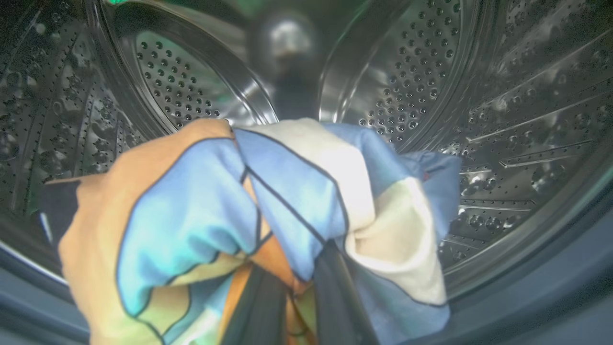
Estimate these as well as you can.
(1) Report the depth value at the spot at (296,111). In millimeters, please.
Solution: It's 341 millimeters away.
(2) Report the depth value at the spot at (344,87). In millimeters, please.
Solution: It's 337 millimeters away.
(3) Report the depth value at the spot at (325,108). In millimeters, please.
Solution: It's 340 millimeters away.
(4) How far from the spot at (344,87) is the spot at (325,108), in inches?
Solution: Around 1.5 inches.
